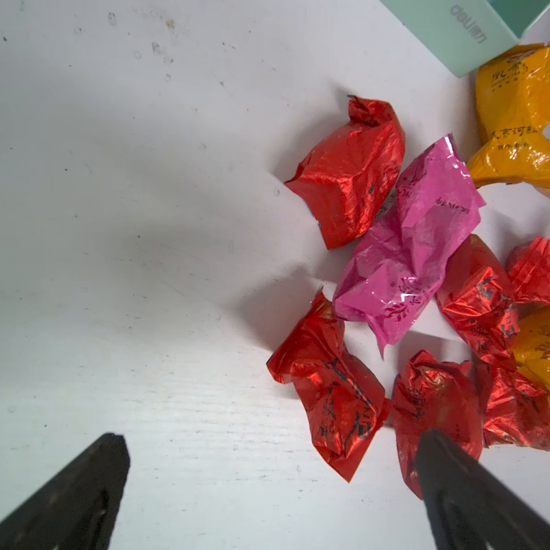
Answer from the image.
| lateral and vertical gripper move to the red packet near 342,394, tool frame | 3.4 centimetres right, then 3.8 centimetres down. |
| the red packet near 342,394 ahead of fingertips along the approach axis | 5.4 centimetres. |
